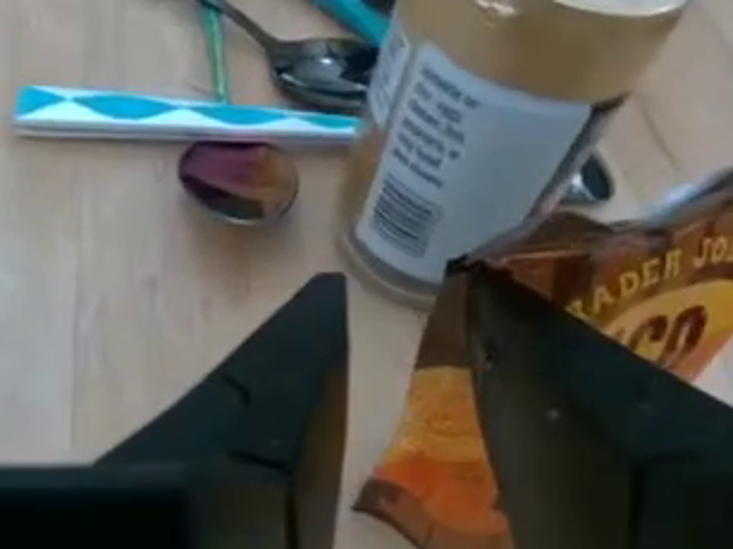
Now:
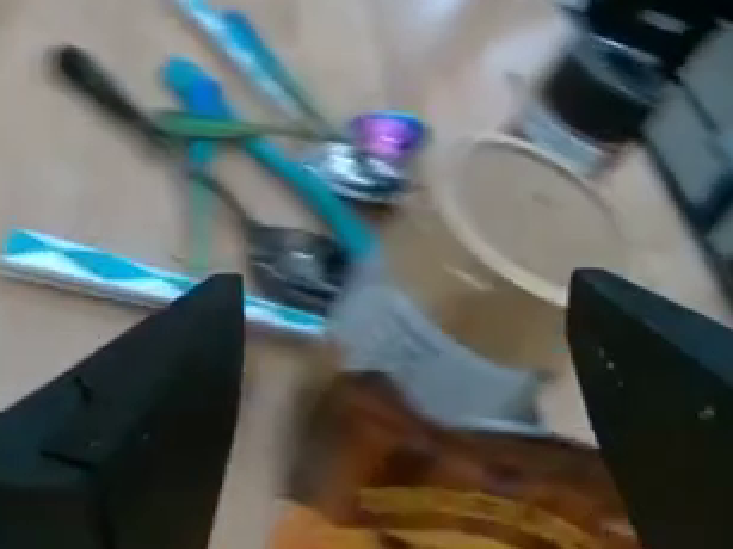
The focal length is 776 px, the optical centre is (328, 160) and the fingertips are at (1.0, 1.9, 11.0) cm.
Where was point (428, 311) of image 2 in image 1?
[461, 58]
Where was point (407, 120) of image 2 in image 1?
out of view
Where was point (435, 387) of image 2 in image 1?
[484, 146]
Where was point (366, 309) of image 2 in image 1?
[394, 81]
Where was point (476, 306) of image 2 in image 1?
[518, 39]
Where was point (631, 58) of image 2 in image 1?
out of view
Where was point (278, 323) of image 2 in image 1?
[314, 130]
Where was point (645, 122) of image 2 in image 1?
out of view
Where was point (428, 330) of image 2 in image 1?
[464, 80]
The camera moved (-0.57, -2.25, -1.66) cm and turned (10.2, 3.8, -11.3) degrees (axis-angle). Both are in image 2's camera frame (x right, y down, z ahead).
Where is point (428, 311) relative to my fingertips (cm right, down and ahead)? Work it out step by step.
In image 1: (461, 58)
Lens distortion: small
With the camera's turn undone = (461, 58) rotated by (-10.2, -3.8, 11.3) degrees = (412, 219)
Parallax in y = 219 − 311 = -92 px
Pixels from centre = 219 − 160 = 59 px
Depth = (focal length × move down − pixels from centre × move ahead) / parallax = (776 × (-2.25) − 59 × (-1.66)) / (-92) = (-1746 − (-97.94)) / (-92) = -1648.06 / (-92) = 17.9 cm
Right of the camera = (x − centre x) × depth / focal length = (428 − 328) × 17.9 / 776 = 2.3 cm
Down from the camera = (y − centre y) × depth / focal length = (311 − 160) × 17.9 / 776 = 3.5 cm
From the fingertips = (right, down, depth) − fingertips = (2.3, 3.5, 17.9) − (1.0, 1.9, 11.0) = (1.3, 1.6, 6.9) cm
Between the fingers? no
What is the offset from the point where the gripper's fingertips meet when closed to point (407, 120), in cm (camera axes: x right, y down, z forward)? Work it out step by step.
In image 1: out of view, so can't triangulate
Depth ≈ 37.2 cm
Right of the camera = (x − centre x) × depth / focal length = (407 − 328) × 37.2 / 776 = 3.8 cm
Down from the camera = (y − centre y) × depth / focal length = (120 − 160) × 37.2 / 776 = -1.9 cm
From the fingertips = (right, down, depth) − fingertips = (3.8, -1.9, 37.2) − (1.0, 1.9, 11.0) = (2.8, -3.8, 26.2) cm
Between the fingers? no
